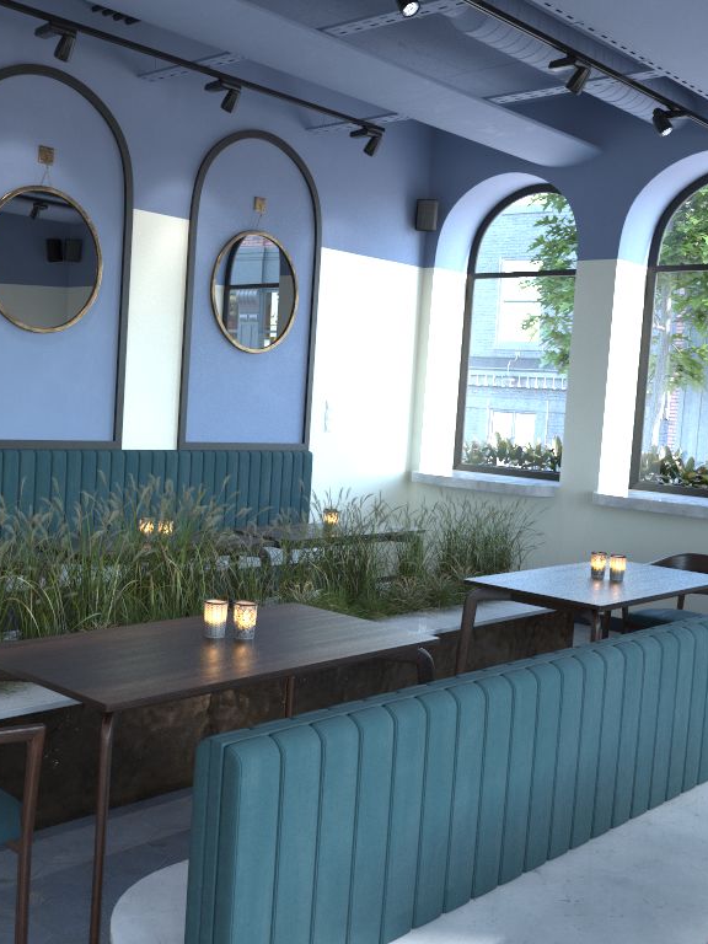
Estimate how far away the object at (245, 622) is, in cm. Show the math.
Edges: (246, 600), (244, 639)
Real size ≈ 13.0 cm
Size in pixels = √((246 - 244)² + (639 - 600)²) = 39 px
Focal length ≈ 1090 px
Depth = focal length · real size / size in pixels = 1090 · 13.0 / 39 = 363.3 cm
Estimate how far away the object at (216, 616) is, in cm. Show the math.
Edges: (216, 599), (216, 638)
Real size ≈ 13.1 cm
Size in pixels = 638 - 599 = 39 px
Depth = focal length · real size / size in pixels = 1090 · 13.1 / 39 = 366.1 cm
